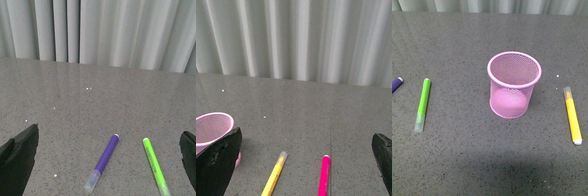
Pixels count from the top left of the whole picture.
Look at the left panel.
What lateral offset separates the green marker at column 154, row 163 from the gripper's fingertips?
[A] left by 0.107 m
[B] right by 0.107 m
B

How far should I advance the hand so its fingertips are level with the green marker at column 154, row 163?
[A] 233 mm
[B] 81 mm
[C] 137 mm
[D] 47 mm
C

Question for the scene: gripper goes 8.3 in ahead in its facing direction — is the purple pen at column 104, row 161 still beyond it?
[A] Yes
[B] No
B

